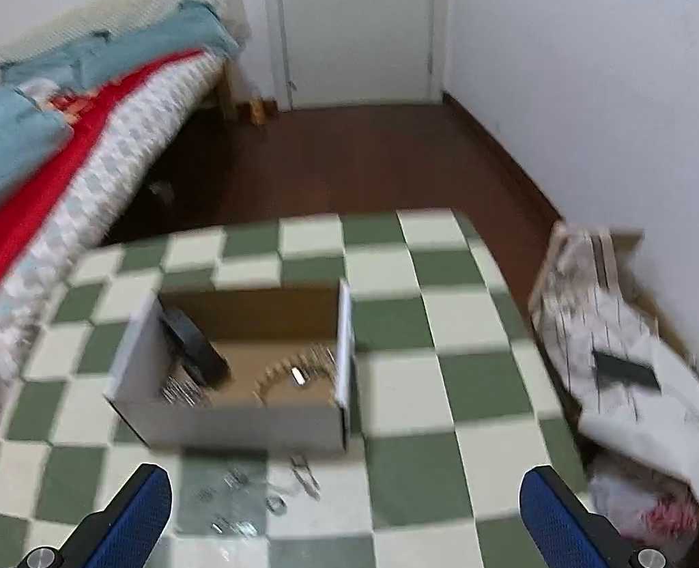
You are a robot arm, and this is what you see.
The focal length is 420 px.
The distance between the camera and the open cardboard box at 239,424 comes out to 28.2 centimeters.
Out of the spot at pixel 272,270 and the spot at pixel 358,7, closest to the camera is the spot at pixel 272,270.
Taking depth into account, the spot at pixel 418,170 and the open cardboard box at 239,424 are 150.0 centimeters apart.
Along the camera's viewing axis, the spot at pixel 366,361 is 37.7 centimeters out.
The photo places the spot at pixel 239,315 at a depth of 37.5 centimeters.
